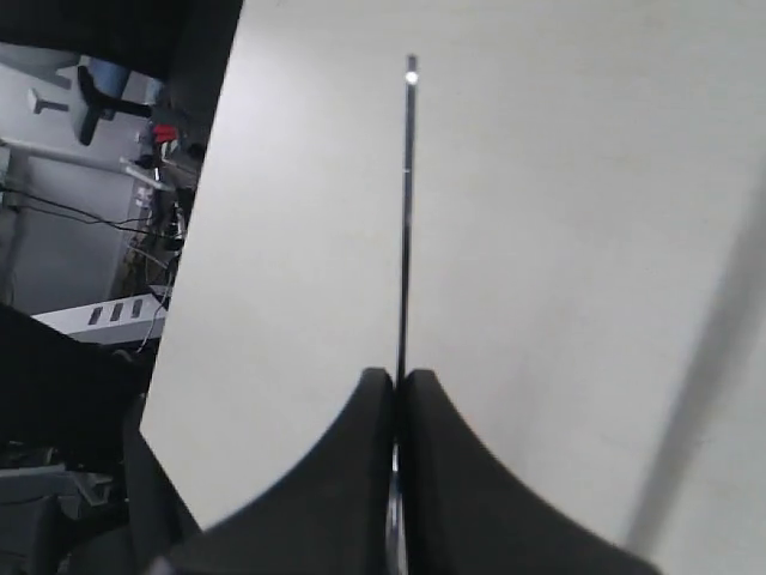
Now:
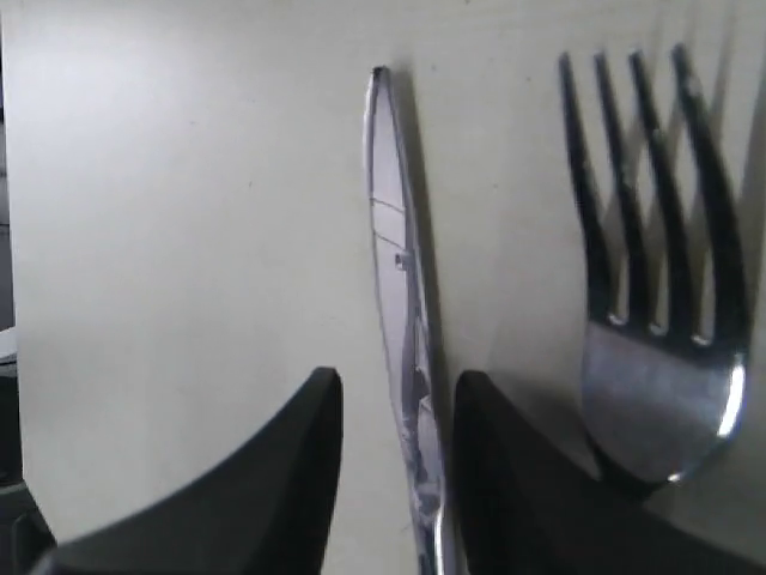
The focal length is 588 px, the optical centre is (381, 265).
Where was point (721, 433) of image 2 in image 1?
out of view
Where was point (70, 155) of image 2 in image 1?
[308, 139]
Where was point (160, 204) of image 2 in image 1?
[433, 182]
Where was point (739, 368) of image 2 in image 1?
out of view
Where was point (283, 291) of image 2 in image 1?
[588, 254]
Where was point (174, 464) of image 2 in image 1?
hidden
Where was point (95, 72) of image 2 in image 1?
[366, 73]
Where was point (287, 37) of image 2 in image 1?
[640, 58]
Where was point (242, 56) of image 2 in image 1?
[576, 70]
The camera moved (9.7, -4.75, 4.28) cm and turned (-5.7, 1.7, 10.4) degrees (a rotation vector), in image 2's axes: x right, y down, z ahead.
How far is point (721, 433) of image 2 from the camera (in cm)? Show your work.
Match in image 1: out of view, so can't triangulate
Depth by eye ≈ 9.0 cm
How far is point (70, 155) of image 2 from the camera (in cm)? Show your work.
Match in image 1: (308, 139)
Lens distortion: small
With the camera's turn undone = (308, 139) rotated by (5.7, -1.7, -10.4) degrees = (261, 93)
Disparity in x = 261 - 70 = 191 px
Pixels from centre = 261 - 381 = -120 px
Depth = (focal length * move right - pixels from centre * move ahead) / disparity = (588 * 9.7 - (-120) * 4.28) / 191 = (5703.6 - (-513.6)) / 191 = 6217.2 / 191 = 32.6 cm
